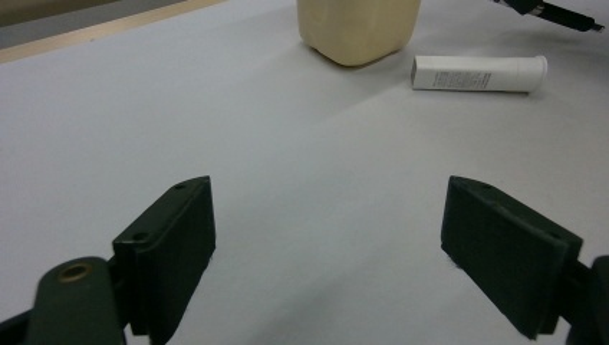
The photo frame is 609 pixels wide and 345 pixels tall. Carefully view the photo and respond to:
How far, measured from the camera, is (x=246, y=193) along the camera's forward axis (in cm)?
18.1

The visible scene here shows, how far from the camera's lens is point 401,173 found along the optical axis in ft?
0.618

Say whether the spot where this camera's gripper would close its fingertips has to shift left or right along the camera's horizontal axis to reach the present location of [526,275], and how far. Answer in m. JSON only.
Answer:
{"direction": "right", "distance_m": 0.039}

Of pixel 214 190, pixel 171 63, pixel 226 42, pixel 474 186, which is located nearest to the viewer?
pixel 474 186

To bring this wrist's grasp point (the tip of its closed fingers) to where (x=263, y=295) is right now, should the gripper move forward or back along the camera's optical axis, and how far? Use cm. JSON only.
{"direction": "forward", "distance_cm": 2.8}

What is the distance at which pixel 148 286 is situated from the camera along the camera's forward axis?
64mm

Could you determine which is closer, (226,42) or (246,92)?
(246,92)

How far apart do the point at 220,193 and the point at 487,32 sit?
306mm

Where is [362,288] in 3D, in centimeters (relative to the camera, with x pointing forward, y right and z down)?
(14.3, 2.7, 5.3)

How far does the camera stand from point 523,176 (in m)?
0.185

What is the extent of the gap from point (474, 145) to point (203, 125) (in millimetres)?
185

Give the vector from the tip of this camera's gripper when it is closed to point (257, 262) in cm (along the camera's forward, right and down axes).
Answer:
(3.9, -3.2, 3.6)

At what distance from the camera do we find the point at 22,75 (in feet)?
0.895

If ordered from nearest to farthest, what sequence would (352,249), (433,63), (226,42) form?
(352,249) < (433,63) < (226,42)

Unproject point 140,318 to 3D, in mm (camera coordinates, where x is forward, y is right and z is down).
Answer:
(67, -36, 31)

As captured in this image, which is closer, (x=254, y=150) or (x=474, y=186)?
(x=474, y=186)

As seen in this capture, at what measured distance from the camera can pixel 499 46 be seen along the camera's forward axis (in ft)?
0.953

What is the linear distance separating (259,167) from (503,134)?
0.542 feet

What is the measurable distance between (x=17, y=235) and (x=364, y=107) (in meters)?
0.224

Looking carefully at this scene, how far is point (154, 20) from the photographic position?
371 millimetres

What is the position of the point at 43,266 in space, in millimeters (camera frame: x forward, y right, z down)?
(152, -128, 46)

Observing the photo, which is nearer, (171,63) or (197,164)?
(197,164)

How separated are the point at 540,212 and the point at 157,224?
0.189 m

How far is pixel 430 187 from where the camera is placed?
18.1 cm

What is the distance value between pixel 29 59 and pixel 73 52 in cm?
3.7

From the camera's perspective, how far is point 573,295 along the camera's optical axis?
6.1 cm

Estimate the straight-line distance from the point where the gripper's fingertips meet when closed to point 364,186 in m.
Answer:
0.073
